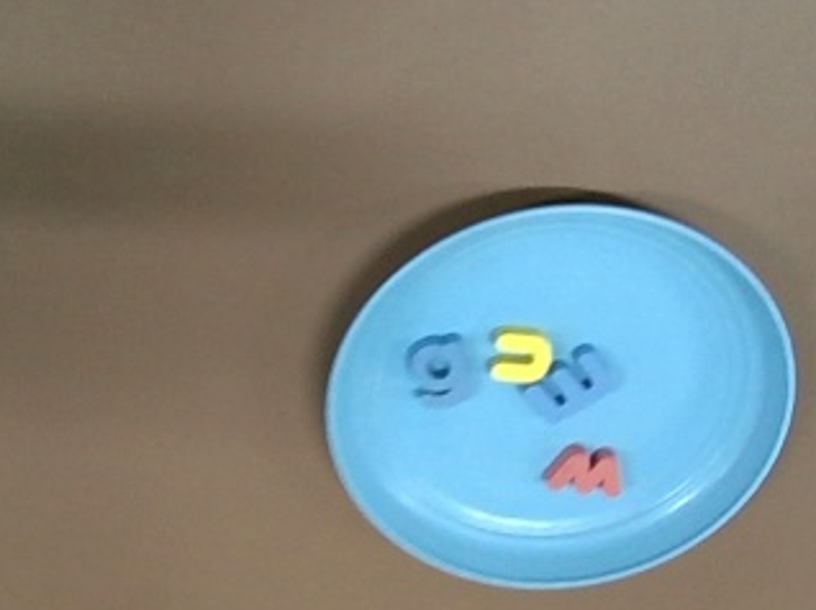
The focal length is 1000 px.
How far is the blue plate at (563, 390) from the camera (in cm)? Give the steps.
Real span ≈ 19.6 cm
Edges: (327, 395), (794, 395)
Span in the image = 794 − 327 = 467 px
Depth = focal length × real span / span in the image = 1000 × 19.6 / 467 = 42.0 cm
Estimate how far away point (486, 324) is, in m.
0.422
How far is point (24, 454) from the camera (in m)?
0.466
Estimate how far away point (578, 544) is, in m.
0.472
